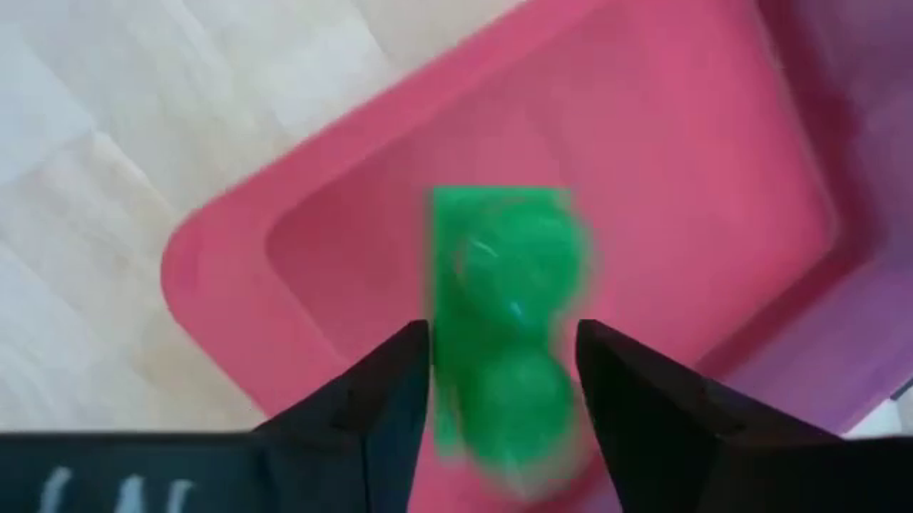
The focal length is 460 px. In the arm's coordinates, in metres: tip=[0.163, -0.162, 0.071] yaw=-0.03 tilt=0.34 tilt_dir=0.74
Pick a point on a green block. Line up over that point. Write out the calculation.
Green block: pixel (500, 328)
Going straight down, the gripper lands at: (503, 336)
Gap right in the image ≈ -0.007 m
Gap up in the image ≈ 0.007 m
Image right, in the arm's axes = (cos(yaw), sin(yaw)) = (cos(-0.03), sin(-0.03)) = (1.000, -0.030)
Image up, in the arm's axes = (-sin(yaw), cos(yaw)) = (0.030, 1.000)
Move = gap right * image right + gap up * image up = -0.007 * (1.000, -0.030) + 0.007 * (0.030, 1.000) = (-0.007, 0.007) m
Target = tip + move = (0.163, -0.162) + (-0.007, 0.007) = (0.156, -0.155) m
Distance to move = sqrt((-0.007)^2 + 0.007^2) = 0.010 m
Lined up before the move (within 0.02 m)? 0.010 < 0.02, so yes
